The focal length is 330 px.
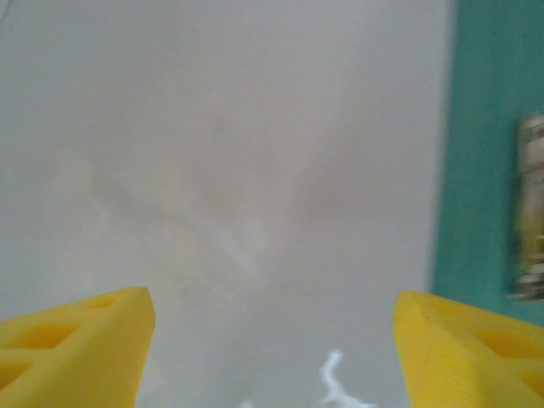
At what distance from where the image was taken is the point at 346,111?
167 mm

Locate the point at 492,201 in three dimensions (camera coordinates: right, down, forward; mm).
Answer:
(122, 0, 182)

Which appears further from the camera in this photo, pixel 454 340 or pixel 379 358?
pixel 379 358

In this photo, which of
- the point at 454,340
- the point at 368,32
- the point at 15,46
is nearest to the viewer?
the point at 454,340

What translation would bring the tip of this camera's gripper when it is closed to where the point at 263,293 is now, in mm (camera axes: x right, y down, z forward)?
(-4, 15, 67)

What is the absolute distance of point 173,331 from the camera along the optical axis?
0.511 ft

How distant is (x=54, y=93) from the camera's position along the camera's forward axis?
14.6 centimetres

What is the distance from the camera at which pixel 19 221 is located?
145 millimetres

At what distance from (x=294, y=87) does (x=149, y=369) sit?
0.151m

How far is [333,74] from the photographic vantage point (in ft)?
0.545

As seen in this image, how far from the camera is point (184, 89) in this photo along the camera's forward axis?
0.155 metres

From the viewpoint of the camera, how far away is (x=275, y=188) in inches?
6.40

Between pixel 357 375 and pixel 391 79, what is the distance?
0.154 m

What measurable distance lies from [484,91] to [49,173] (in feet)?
0.731

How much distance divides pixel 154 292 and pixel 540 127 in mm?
225

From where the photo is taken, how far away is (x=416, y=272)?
175mm

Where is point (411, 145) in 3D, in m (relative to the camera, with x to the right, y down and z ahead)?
(0.074, -0.030, 0.173)

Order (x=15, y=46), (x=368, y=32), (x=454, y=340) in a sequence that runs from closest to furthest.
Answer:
(x=454, y=340) → (x=15, y=46) → (x=368, y=32)

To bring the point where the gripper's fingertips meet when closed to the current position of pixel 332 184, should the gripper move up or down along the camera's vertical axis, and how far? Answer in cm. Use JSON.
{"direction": "up", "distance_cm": 3.8}

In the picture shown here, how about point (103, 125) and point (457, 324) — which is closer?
point (457, 324)

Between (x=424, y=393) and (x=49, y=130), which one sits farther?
(x=49, y=130)

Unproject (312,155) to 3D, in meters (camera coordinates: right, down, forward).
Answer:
(0.021, -0.023, 0.165)

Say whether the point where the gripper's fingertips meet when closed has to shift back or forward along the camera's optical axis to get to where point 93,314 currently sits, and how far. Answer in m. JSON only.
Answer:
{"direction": "back", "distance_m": 0.022}

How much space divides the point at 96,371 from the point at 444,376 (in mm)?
71

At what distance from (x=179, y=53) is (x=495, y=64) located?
16.8cm

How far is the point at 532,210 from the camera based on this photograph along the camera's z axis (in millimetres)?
186

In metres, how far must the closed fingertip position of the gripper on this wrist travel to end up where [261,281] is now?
0.067
